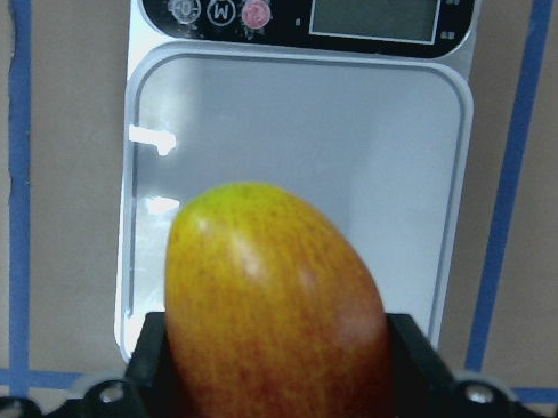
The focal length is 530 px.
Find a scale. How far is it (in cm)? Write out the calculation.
Location: (302, 47)
Edge pixels: (124, 131), (466, 153)
Size in pixels = sqrt((466 - 124)^2 + (153 - 131)^2) = 343 px
Physical size ≈ 14.3 cm
Depth = focal length * physical size / size in pixels = 530 * 14.3 / 343 = 22.1 cm
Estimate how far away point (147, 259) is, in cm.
22.5
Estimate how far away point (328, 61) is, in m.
0.21
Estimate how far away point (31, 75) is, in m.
0.24
